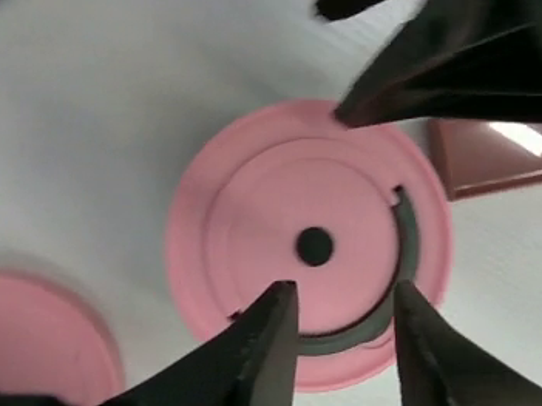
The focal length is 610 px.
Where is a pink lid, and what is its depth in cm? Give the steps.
Pixel: (292, 195)
Endpoints: (169, 223), (448, 212)
Size in pixels = sqrt((448 - 169)^2 + (223 - 212)^2) = 279 px
Real size ≈ 11.8 cm
Depth = focal length * real size / size in pixels = 610 * 11.8 / 279 = 25.8 cm
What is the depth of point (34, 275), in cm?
29.3
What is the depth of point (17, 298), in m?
0.276
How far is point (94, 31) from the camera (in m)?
0.295
